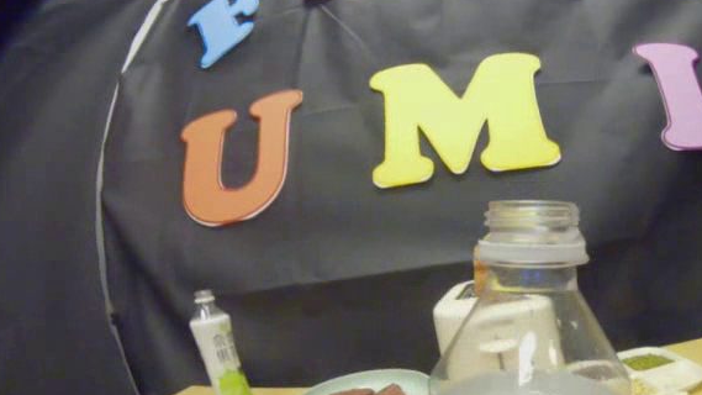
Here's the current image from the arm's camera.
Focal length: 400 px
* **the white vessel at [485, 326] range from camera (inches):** 3.9
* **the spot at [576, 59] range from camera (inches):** 25.5
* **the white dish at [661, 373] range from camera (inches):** 11.9
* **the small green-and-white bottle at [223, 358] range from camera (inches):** 19.0
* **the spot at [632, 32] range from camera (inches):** 24.8
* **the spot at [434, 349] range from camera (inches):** 22.9
